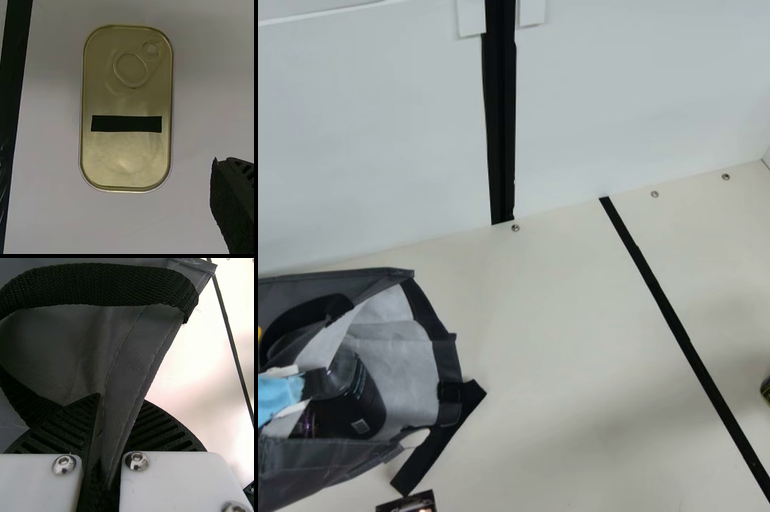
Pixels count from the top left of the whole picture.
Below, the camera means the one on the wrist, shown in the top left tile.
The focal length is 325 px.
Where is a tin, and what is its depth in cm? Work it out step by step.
Location: (125, 149)
Edge pixels: (124, 191), (129, 25)
Size in pixels = √((129 − 124)² + (191 − 25)²) = 166 px
Real size ≈ 10.0 cm
Depth = focal length × real size / size in pixels = 325 × 10.0 / 166 = 19.6 cm
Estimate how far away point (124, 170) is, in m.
0.199
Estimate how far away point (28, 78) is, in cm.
24.2
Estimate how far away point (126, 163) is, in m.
0.199
